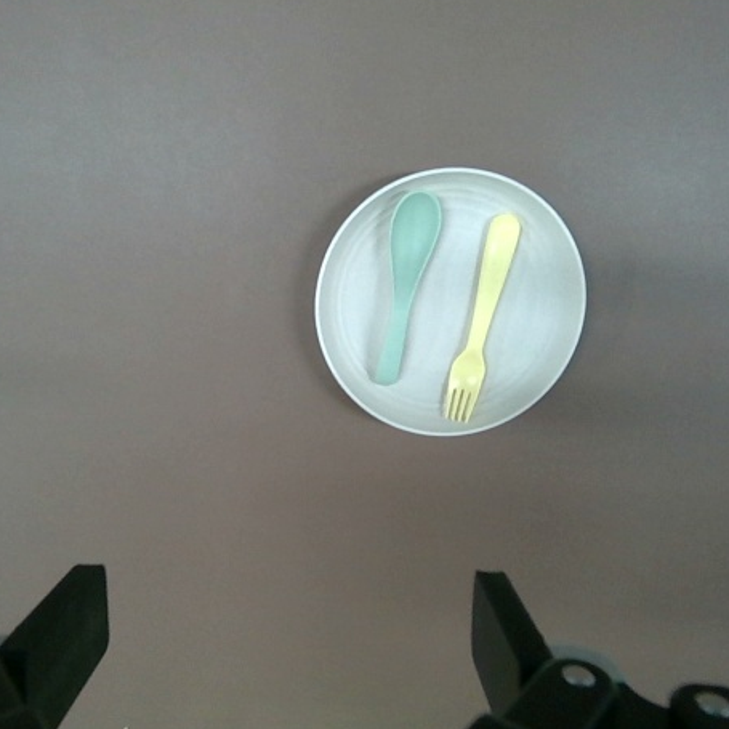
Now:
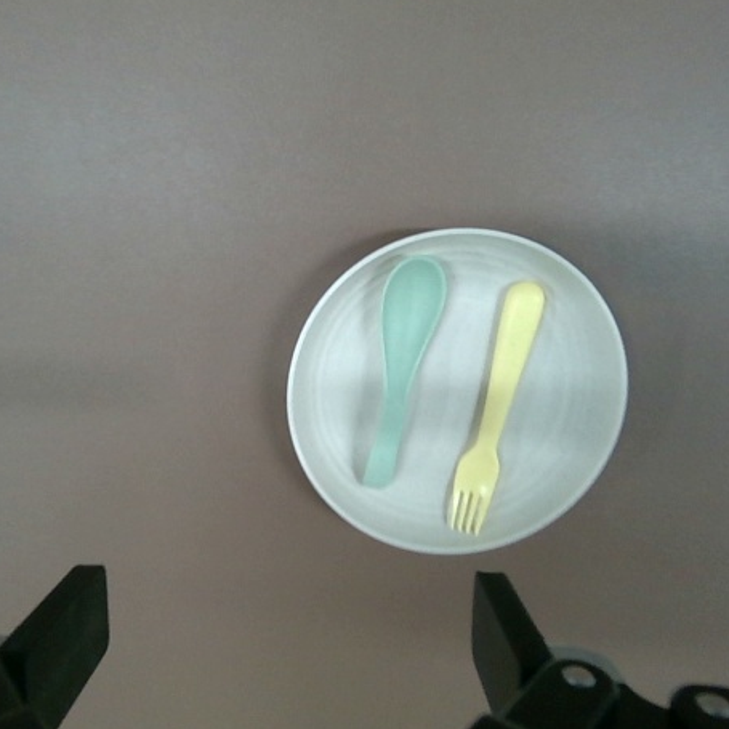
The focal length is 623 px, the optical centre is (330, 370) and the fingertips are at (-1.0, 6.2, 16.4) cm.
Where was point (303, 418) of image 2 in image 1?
[328, 326]
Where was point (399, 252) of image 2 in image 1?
[404, 188]
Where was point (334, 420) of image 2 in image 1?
[351, 329]
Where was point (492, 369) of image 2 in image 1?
[479, 286]
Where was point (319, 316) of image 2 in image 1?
[340, 240]
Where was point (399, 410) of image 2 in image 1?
[404, 321]
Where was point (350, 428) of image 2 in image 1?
[364, 336]
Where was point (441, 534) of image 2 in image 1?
[438, 422]
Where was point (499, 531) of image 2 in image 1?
[484, 419]
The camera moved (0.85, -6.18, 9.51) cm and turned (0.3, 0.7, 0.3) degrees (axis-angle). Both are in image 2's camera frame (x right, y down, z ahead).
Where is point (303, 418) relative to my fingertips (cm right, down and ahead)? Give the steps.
In image 1: (328, 326)
Lens distortion: small
With the camera's turn undone = (328, 326) rotated by (-0.3, -0.7, -0.3) degrees = (320, 329)
Parallax in y = 329 − 418 = -89 px
Pixels from centre = 329 − 370 = -41 px
Depth = (focal length × move down − pixels from centre × move ahead) ÷ parallax = (623 × (-6.18) − (-41) × 9.51) ÷ (-89) = (-3850.14 − (-389.91)) ÷ (-89) = -3460.23 ÷ (-89) = 38.9 cm
Right of the camera = (x − centre x) × depth ÷ focal length = (303 − 330) × 38.9 ÷ 623 = -1.7 cm
Down from the camera = (y − centre y) × depth ÷ focal length = (418 − 370) × 38.9 ÷ 623 = 3.0 cm
From the fingertips = (right, down, depth) − fingertips = (-1.7, 3.0, 38.9) − (-1.0, 6.2, 16.4) = (-0.7, -3.2, 22.5) cm
Is that point where the fingertips would close? no
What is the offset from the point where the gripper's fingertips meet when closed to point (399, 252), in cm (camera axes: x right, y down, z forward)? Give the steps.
In image 1: (404, 188)
Lens distortion: small
With the camera's turn undone = (404, 188) rotated by (-0.3, -0.7, -0.3) degrees = (395, 191)
Parallax in y = 191 − 252 = -61 px
Pixels from centre = 191 − 370 = -179 px
Depth = (focal length × move down − pixels from centre × move ahead) ÷ parallax = (623 × (-6.18) − (-179) × 9.51) ÷ (-61) = (-3850.14 − (-1702.29)) ÷ (-61) = -2147.85 ÷ (-61) = 35.2 cm
Right of the camera = (x − centre x) × depth ÷ focal length = (399 − 330) × 35.2 ÷ 623 = 3.9 cm
Down from the camera = (y − centre y) × depth ÷ focal length = (252 − 370) × 35.2 ÷ 623 = -6.7 cm
From the fingertips = (right, down, depth) − fingertips = (3.9, -6.7, 35.2) − (-1.0, 6.2, 16.4) = (4.9, -12.9, 18.8) cm
Is that point where the fingertips would close? no
